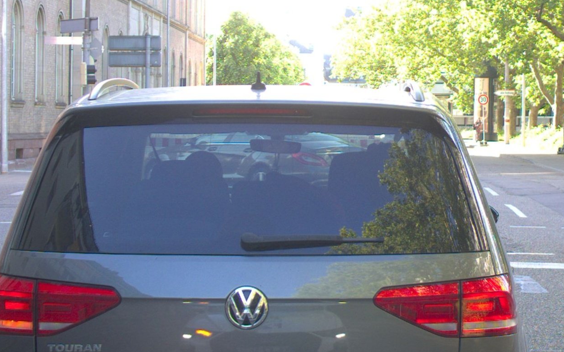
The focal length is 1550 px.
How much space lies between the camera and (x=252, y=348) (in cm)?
435

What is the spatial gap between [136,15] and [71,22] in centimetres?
1031

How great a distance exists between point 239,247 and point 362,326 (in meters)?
0.43

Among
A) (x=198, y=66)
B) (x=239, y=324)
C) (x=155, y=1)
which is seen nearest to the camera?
(x=239, y=324)

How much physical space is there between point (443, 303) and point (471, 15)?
74598mm

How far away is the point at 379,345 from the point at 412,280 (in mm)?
209

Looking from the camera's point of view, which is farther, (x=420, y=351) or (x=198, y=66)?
(x=198, y=66)

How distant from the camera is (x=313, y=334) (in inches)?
173

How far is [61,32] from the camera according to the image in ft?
150

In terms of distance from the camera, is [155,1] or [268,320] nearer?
[268,320]

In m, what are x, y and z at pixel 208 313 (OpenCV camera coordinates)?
(-0.21, 0.38, 4.37)

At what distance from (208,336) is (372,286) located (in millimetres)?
483

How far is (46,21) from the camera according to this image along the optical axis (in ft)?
143

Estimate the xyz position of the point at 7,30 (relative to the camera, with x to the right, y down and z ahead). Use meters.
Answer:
(-6.97, -3.69, 39.67)

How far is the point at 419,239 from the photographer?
4.47 meters

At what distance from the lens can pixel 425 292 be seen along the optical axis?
437cm

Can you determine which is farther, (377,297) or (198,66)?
(198,66)

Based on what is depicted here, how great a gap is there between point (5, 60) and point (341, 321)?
119 ft

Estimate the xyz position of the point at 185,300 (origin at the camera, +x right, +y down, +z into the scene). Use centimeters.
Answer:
(-27, 35, 443)

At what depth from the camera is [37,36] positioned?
4284cm

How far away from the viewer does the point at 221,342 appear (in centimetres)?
437

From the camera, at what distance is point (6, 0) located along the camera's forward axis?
130ft

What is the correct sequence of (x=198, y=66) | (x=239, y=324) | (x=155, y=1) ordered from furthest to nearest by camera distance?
(x=198, y=66)
(x=155, y=1)
(x=239, y=324)
